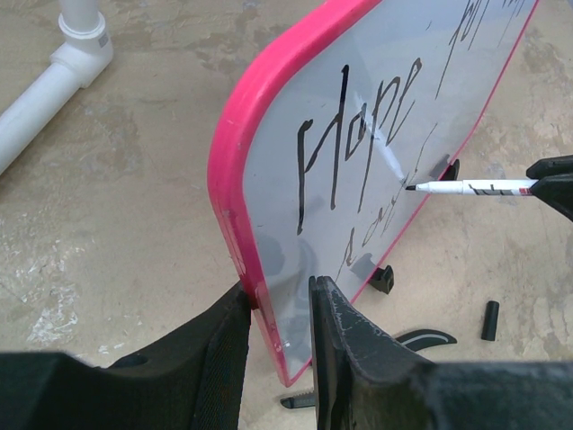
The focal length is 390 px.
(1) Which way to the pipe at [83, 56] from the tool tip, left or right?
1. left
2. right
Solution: 1. left
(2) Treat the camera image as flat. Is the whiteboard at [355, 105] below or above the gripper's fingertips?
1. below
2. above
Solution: 2. above
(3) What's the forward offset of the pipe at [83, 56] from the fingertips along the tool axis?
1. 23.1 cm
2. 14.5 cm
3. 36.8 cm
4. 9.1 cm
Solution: 1. 23.1 cm
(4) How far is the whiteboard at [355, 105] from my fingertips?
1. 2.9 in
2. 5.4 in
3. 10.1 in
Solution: 1. 2.9 in
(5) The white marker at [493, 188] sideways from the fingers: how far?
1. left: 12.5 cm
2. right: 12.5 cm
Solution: 2. right: 12.5 cm
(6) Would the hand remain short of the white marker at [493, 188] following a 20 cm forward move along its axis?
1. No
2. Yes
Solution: 1. No
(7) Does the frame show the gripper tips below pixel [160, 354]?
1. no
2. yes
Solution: 1. no
